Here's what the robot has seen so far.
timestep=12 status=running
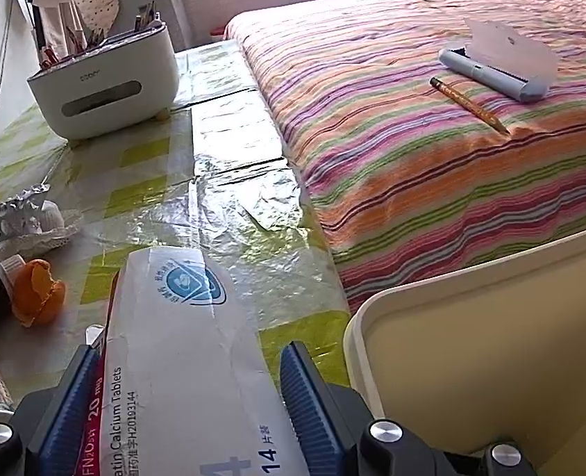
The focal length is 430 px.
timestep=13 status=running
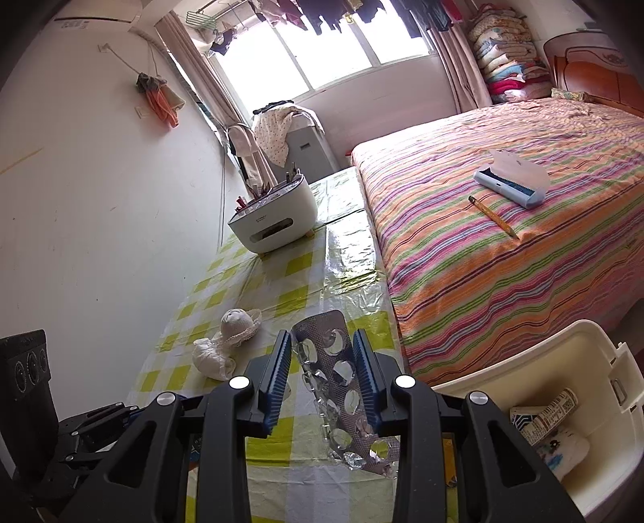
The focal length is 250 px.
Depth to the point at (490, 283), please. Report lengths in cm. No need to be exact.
25
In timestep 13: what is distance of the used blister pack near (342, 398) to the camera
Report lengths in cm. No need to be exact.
10
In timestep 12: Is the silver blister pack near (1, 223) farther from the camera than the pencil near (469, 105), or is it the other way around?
pencil
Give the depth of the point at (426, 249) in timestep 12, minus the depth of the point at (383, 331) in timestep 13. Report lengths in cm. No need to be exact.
8
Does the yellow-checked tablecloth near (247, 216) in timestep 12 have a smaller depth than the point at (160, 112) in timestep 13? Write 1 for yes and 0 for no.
1
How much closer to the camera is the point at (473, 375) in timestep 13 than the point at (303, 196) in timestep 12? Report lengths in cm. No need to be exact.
17
